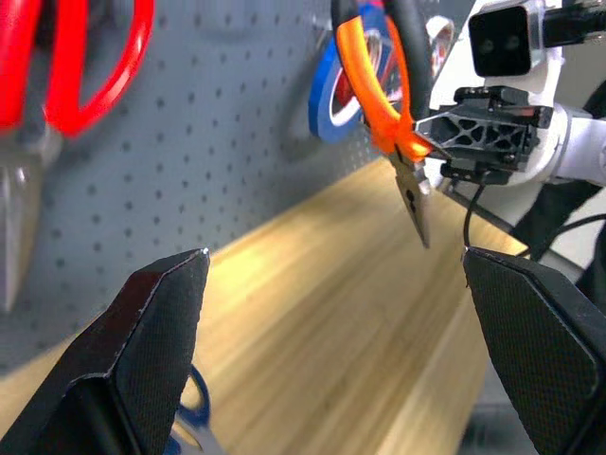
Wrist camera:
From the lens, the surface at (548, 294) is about 0.071 m away.
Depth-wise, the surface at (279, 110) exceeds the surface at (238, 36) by 0.090 m.
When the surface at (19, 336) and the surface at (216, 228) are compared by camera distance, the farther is the surface at (216, 228).
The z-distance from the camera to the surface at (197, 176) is 0.318 m.
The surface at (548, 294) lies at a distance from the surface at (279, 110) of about 0.315 m.
